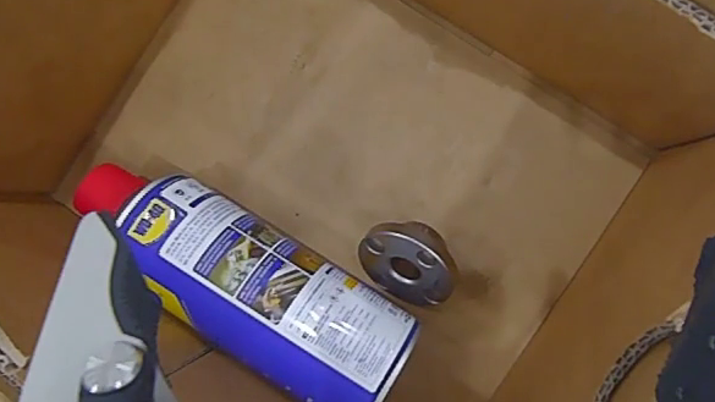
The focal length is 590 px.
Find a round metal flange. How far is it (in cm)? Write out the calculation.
Position in the image: (406, 265)
Endpoints: (374, 226), (446, 298)
Span in pixels = √((446 - 374)² + (298 - 226)²) = 102 px
Actual span ≈ 5.6 cm
Depth = focal length × actual span / span in pixels = 590 × 5.6 / 102 = 32.4 cm
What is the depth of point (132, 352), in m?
0.09
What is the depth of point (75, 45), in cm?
30.0
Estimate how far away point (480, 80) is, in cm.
33.9
